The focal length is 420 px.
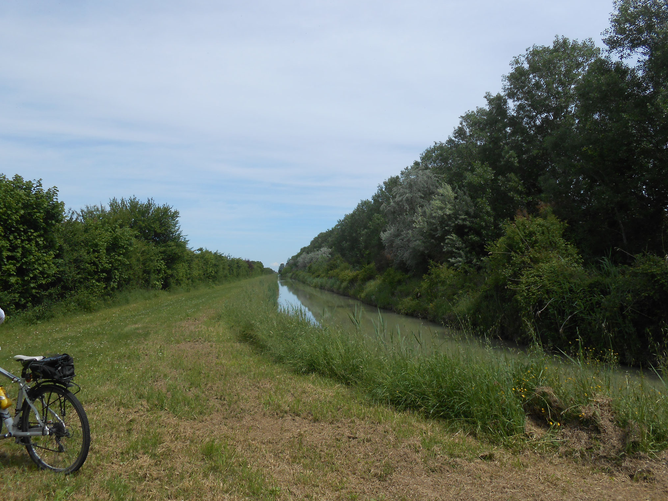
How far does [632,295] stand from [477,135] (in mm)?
17249

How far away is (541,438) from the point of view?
483 cm

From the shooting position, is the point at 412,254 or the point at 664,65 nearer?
the point at 664,65

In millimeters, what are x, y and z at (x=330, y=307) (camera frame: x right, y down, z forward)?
(-248, 3939, 28914)

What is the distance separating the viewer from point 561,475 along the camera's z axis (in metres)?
4.09

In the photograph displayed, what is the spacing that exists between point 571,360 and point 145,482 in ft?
17.3

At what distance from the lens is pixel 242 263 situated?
74.8 m

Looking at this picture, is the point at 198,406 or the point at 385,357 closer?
the point at 198,406

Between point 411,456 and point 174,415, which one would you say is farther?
point 174,415

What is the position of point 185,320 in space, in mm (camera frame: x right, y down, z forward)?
(-5374, 2516, 15069)

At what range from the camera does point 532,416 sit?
5.37 m

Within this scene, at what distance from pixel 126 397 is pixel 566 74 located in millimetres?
24636

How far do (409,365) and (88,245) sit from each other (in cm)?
1661

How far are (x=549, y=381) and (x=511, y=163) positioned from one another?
65.7 feet

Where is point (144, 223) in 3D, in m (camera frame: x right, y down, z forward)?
(-13.13, -1.90, 28.94)

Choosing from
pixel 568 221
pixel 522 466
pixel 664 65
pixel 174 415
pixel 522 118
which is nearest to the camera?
pixel 522 466

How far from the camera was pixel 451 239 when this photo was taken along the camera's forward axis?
22019 millimetres

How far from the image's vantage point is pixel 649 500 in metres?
3.64

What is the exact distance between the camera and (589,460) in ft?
14.5

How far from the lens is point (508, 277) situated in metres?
14.6

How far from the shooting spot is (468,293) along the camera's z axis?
18281 millimetres

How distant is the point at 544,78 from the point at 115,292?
25101mm

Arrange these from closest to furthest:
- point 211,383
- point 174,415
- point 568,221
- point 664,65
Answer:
point 174,415
point 211,383
point 664,65
point 568,221
